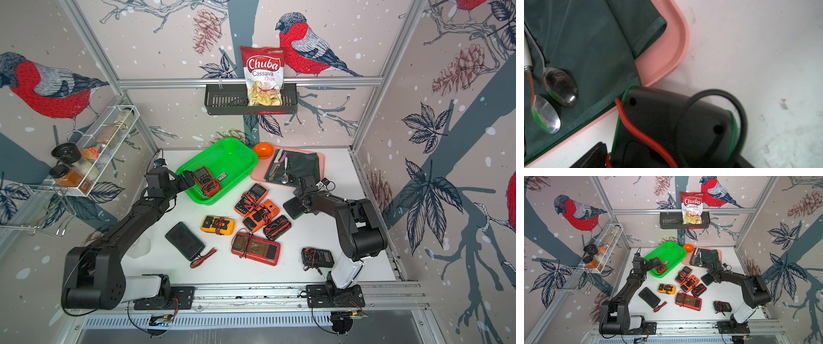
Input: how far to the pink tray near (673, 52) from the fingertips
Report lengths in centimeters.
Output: approx. 8.0 cm
